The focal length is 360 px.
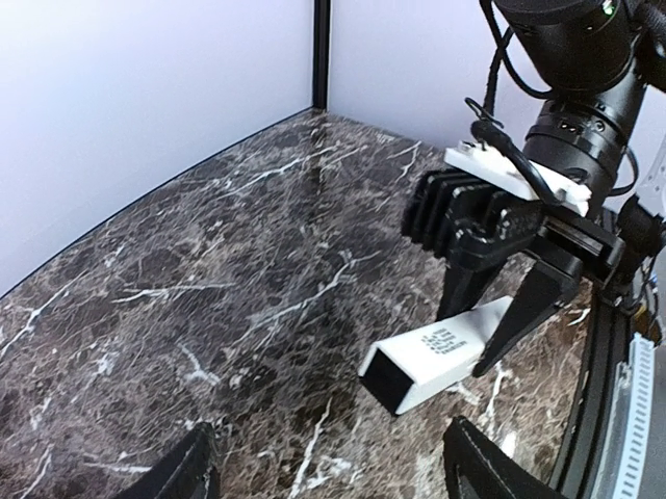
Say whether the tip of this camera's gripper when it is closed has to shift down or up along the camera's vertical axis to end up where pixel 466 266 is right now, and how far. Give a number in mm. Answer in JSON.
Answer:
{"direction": "up", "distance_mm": 49}

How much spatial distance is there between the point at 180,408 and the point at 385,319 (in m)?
0.24

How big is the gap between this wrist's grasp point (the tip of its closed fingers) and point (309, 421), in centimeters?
24.8

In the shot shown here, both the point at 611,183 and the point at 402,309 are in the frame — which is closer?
the point at 611,183

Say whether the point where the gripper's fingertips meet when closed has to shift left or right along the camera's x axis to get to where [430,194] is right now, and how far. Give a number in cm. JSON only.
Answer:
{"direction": "right", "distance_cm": 3.0}

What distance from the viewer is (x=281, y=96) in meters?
0.79

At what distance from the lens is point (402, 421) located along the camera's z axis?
1.033ft

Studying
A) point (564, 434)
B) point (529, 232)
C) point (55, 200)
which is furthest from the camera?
point (55, 200)

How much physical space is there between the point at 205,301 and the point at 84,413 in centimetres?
19.8

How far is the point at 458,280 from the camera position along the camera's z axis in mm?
193

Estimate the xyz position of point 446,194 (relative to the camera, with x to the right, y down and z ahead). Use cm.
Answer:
(3.7, -1.7, 10.3)

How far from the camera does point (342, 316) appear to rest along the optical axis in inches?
15.99

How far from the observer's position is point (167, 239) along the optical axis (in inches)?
19.41

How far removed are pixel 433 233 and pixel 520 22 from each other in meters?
0.10

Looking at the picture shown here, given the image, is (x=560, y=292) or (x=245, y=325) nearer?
(x=560, y=292)

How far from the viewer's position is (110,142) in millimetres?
498

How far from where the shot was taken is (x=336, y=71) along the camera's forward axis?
0.84 metres

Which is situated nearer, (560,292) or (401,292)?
(560,292)

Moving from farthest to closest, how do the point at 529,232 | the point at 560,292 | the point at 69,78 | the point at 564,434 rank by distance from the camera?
the point at 69,78 > the point at 564,434 > the point at 560,292 > the point at 529,232

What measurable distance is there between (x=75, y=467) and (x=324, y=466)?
0.25 meters

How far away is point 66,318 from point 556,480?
60.3 cm

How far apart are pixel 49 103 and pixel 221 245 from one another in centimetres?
34.6

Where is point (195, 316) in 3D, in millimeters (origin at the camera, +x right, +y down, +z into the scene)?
(-152, 77, 398)

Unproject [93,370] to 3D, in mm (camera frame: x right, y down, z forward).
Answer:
(-264, 137, 333)

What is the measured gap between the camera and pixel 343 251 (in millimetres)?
482

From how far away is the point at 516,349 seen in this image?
1.212 ft

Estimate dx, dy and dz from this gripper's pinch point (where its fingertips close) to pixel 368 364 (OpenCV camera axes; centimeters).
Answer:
(1.8, -0.3, 6.3)
